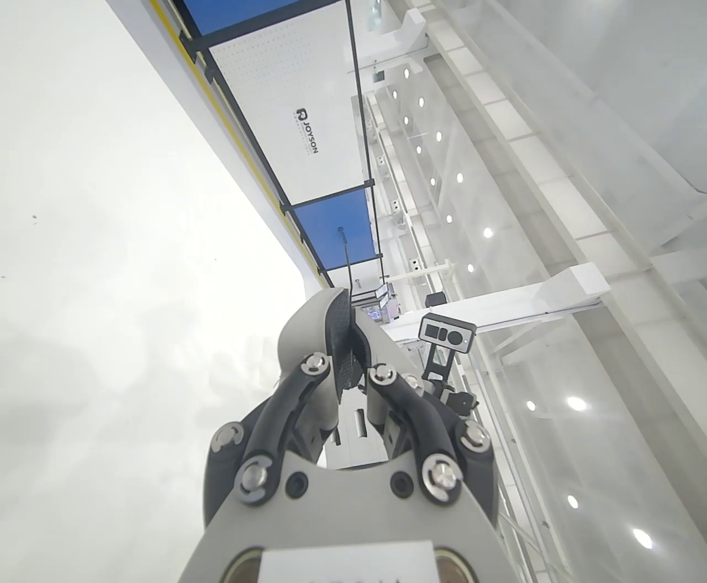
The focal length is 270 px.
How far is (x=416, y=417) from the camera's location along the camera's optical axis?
0.074 metres

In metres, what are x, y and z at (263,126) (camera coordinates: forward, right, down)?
(2.020, -0.713, -1.495)

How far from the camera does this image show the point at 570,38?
279.4 cm

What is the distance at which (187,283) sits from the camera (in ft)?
0.993

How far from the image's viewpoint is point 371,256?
12.212ft

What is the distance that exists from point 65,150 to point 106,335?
15.6cm

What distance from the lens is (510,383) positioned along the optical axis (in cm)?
451.4

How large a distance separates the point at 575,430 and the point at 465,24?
6769 millimetres

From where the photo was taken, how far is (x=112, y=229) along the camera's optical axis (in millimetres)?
225

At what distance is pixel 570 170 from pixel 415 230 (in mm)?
2704

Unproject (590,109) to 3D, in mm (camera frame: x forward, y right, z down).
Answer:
(2778, 2785, -2316)

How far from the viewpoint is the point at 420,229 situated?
17.902 feet

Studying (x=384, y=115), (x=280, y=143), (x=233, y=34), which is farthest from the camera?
(x=384, y=115)

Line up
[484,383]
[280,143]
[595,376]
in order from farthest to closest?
[484,383], [595,376], [280,143]

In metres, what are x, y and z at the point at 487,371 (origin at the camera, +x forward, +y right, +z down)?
(4.881, 2.718, 1.245)

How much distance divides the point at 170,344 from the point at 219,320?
0.089 meters

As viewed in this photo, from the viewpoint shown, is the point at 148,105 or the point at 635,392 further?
the point at 635,392

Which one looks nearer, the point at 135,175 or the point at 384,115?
the point at 135,175

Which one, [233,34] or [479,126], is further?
[479,126]

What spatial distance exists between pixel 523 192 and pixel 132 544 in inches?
197.82

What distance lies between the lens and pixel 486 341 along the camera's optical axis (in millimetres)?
4972

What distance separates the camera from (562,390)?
11.447 feet

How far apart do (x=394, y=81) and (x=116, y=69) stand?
24.315ft
